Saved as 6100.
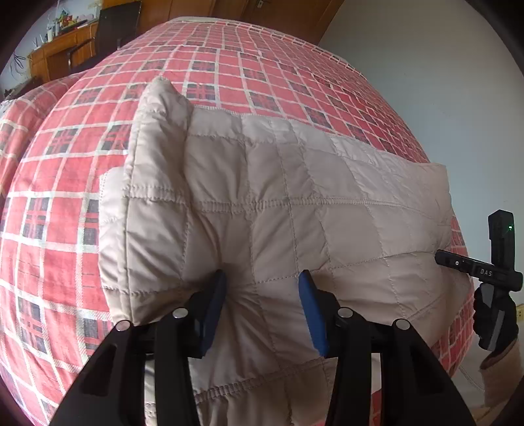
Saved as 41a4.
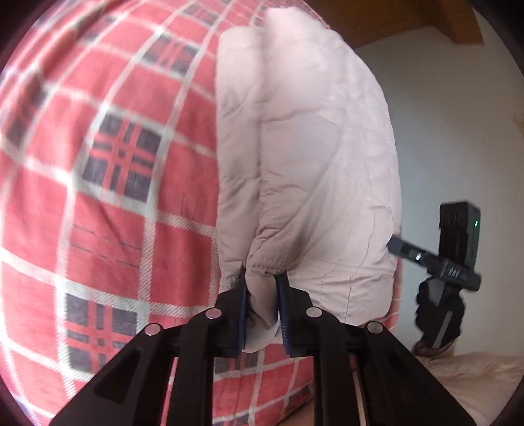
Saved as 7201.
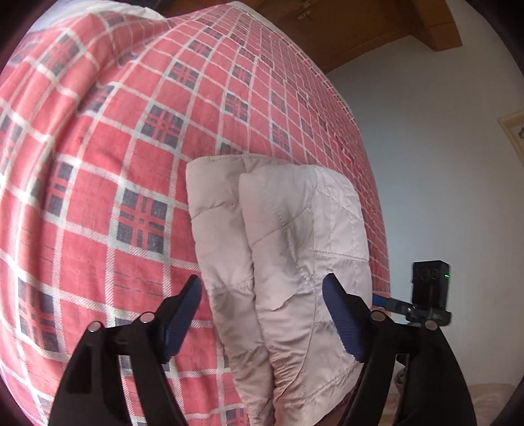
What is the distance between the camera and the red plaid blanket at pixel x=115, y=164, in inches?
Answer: 5
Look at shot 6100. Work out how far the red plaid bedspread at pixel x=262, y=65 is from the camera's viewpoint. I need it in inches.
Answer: 13
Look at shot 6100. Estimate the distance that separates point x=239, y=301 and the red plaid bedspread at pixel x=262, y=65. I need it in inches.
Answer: 17
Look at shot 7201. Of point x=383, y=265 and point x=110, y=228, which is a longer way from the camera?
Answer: point x=383, y=265
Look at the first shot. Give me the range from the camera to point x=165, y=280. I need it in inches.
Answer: 4
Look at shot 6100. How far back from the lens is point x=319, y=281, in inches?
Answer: 5
